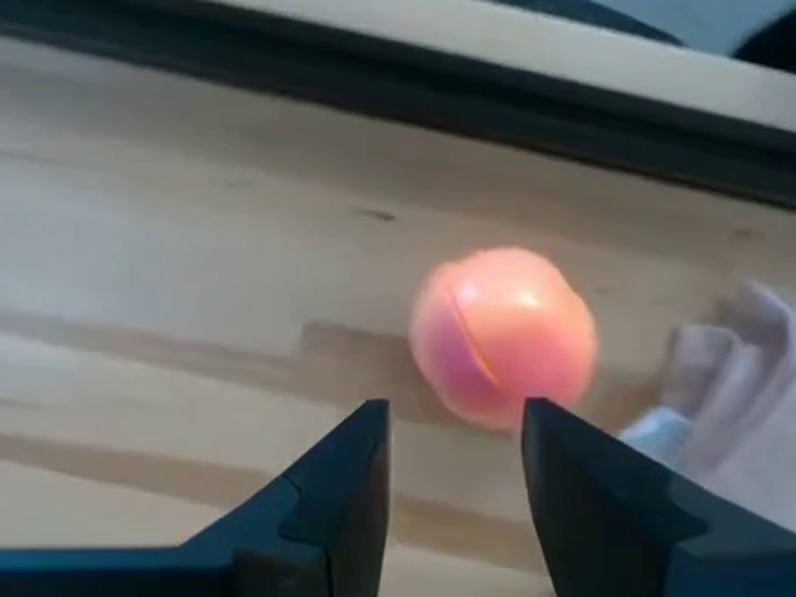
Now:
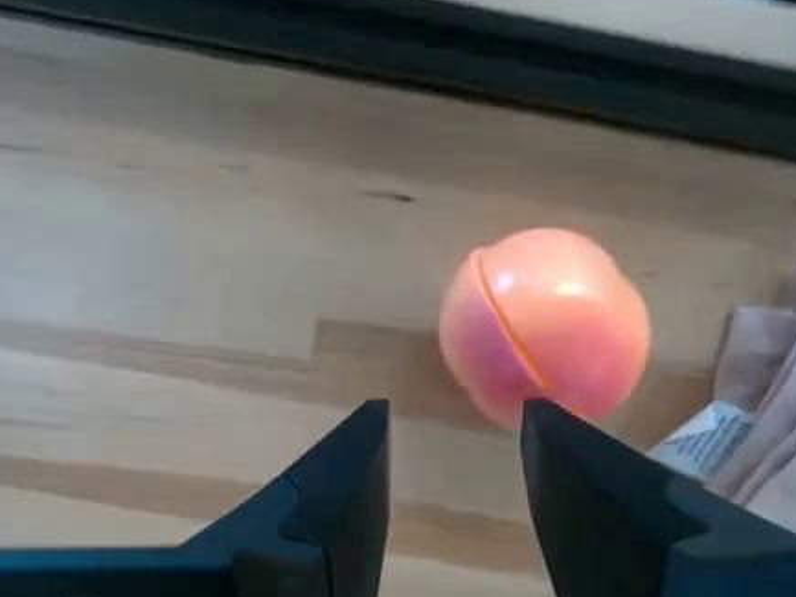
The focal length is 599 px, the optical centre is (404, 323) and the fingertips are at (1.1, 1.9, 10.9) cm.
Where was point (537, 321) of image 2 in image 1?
[496, 329]
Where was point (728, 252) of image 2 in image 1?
[674, 273]
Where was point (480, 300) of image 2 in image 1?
[447, 309]
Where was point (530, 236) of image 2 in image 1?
[492, 253]
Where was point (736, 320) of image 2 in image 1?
[682, 336]
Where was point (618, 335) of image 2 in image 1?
[568, 344]
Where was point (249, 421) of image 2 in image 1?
[238, 411]
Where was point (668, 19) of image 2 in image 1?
[622, 70]
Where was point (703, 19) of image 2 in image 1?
[654, 71]
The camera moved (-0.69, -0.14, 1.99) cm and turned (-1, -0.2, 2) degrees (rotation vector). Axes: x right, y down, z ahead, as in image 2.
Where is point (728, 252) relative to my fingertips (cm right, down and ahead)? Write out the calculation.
Same point in image 1: (674, 273)
Lens distortion: small
Corrected for the turn = (674, 273) rotated by (1, 0.2, -2) degrees = (675, 253)
Shift in x = 675 - 728 = -53 px
Pixels from centre = 675 - 404 = 271 px
Depth = (focal length · move right - pixels from centre · move ahead) / shift = (599 · (-0.69) - 271 · 1.99) / (-53) = (-413.31 - 539.29) / (-53) = -952.6 / (-53) = 18.0 cm
Right of the camera = (x - centre x) · depth / focal length = (728 - 404) · 18.0 / 599 = 9.7 cm
Down from the camera = (y - centre y) · depth / focal length = (252 - 323) · 18.0 / 599 = -2.1 cm
Offset = (right, down, depth) - fingertips = (9.7, -2.1, 18.0) - (1.1, 1.9, 10.9) = (8.6, -4.0, 7.1) cm
If I closed now, would that point be between the fingertips? no
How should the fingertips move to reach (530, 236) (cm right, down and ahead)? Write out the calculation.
Same point in image 1: (492, 253)
Lens distortion: small
Corrected for the turn = (492, 253) rotated by (1, 0.2, -2) degrees = (492, 239)
Shift in x = 492 - 530 = -38 px
Pixels from centre = 492 - 404 = 88 px
Depth = (focal length · move right - pixels from centre · move ahead) / shift = (599 · (-0.69) - 88 · 1.99) / (-38) = (-413.31 - 175.12) / (-38) = -588.43 / (-38) = 15.5 cm
Right of the camera = (x - centre x) · depth / focal length = (530 - 404) · 15.5 / 599 = 3.3 cm
Down from the camera = (y - centre y) · depth / focal length = (236 - 323) · 15.5 / 599 = -2.3 cm
Offset = (right, down, depth) - fingertips = (3.3, -2.3, 15.5) - (1.1, 1.9, 10.9) = (2.2, -4.2, 4.6) cm
If I closed now, would that point be between the fingertips? no
